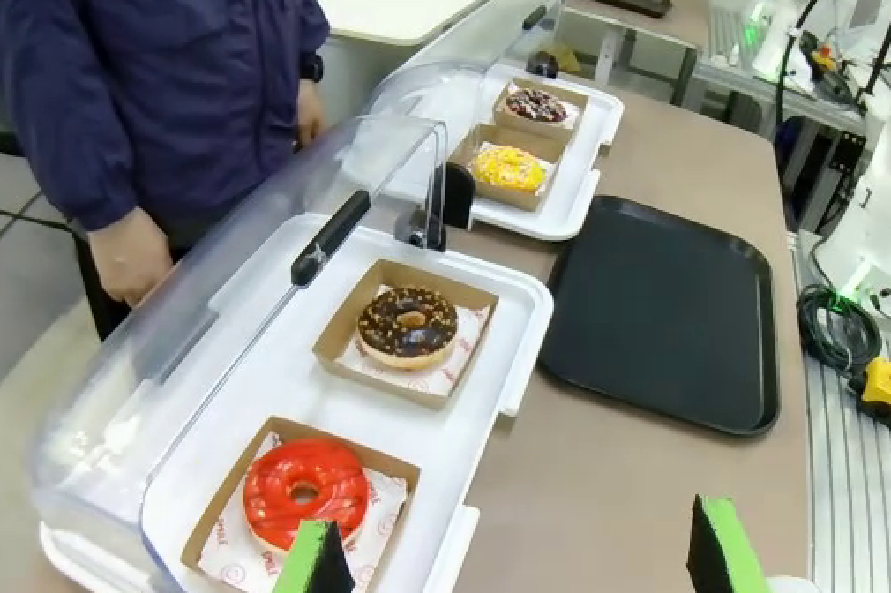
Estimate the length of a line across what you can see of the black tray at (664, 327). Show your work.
Actual size ≈ 26.9 cm
Opposite edges: (550, 277), (774, 349)
Size in the image = √((774 − 550)² + (349 − 277)²) = 235 px
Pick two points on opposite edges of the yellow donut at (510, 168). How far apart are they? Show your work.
Actual size ≈ 9.0 cm
Opposite edges: (474, 162), (543, 173)
Size in the image = √((543 − 474)² + (173 − 162)²) = 70 px
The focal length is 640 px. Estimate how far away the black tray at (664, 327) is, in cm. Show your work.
Depth = focal length × actual size ÷ size in the image = 640 × 26.9 ÷ 235 = 73.3 cm
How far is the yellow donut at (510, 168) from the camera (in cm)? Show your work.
Depth = focal length × actual size ÷ size in the image = 640 × 9.0 ÷ 70 = 82.3 cm
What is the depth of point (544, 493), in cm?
51.7
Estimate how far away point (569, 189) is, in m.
0.820
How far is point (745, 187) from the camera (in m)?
0.948
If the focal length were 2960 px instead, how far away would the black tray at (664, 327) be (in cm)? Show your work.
Depth = focal length × actual size ÷ size in the image = 2960 × 26.9 ÷ 235 = 338.8 cm
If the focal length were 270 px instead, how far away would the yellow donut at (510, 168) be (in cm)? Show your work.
Depth = focal length × actual size ÷ size in the image = 270 × 9.0 ÷ 70 = 34.7 cm
